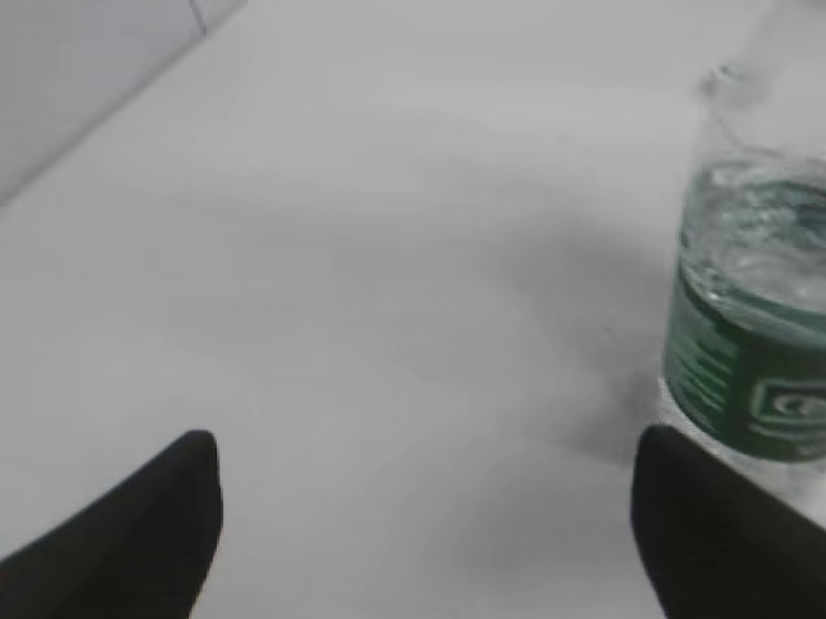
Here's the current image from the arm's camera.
**Must the jaws be moved left so they line up with the bottle?
A. Yes
B. No**
B.

**What forward distance along the approach axis separates the fingertips from the bottle?
A. 3.3 inches
B. 2.0 inches**
B.

